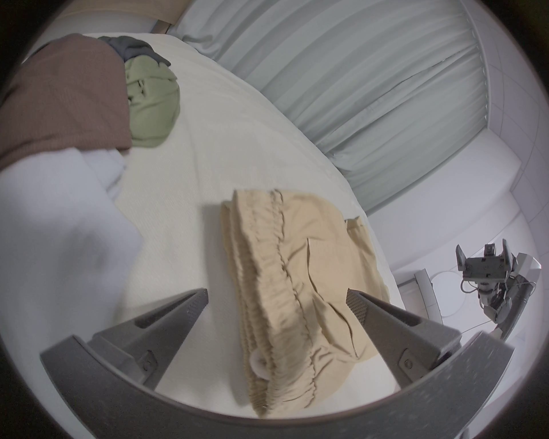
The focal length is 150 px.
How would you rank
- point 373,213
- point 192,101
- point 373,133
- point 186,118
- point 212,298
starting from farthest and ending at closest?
point 373,213
point 373,133
point 192,101
point 186,118
point 212,298

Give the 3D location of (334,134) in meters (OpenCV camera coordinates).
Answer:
(0.500, -0.706, 1.067)

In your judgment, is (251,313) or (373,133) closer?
(251,313)

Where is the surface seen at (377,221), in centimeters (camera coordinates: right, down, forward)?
(143.9, 1.2, 181.3)

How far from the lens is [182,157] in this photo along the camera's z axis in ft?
0.41

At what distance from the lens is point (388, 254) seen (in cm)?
165.5

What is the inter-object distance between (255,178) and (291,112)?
1.05m

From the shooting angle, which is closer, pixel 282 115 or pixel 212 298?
pixel 212 298

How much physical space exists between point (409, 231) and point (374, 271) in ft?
6.51

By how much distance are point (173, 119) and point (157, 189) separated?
0.10 m

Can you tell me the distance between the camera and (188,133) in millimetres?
146

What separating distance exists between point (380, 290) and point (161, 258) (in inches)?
13.33

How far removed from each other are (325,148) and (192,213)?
1339 mm

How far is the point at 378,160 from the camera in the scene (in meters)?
1.26

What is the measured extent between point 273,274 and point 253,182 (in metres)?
0.13

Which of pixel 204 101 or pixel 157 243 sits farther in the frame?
pixel 204 101

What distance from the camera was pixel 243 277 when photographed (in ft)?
0.27

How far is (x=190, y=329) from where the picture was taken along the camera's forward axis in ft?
0.22

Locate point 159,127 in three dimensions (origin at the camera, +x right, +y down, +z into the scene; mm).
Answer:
(-110, -90, 105)

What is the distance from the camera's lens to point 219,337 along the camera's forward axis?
75mm

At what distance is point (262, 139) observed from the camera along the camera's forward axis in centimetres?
29.4

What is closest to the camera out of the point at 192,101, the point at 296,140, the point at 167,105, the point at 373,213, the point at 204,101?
the point at 167,105

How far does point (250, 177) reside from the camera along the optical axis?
188mm
